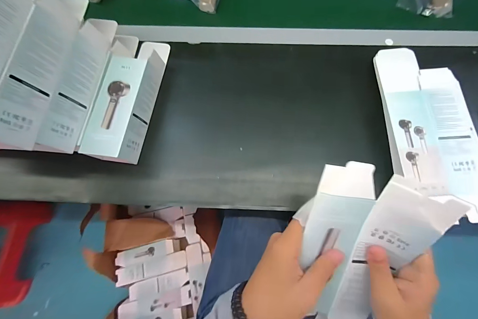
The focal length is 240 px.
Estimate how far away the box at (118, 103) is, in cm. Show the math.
Endpoints: (145, 42), (109, 161)
Actual size: about 20.8 cm
Apparent size = sqrt((145 - 109)^2 + (161 - 42)^2) = 124 px
Distance from the camera = focal length * actual size / apparent size = 240 * 20.8 / 124 = 40.3 cm
